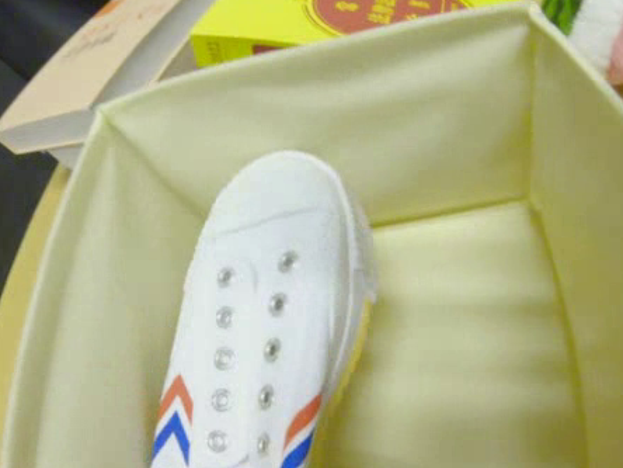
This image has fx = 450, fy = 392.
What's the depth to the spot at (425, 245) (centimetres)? 23.7
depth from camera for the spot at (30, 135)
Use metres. 0.318
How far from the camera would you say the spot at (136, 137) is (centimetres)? 17.7
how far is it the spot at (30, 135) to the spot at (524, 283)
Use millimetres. 379
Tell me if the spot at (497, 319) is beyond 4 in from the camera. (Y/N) Y
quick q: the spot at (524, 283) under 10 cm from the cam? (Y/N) N
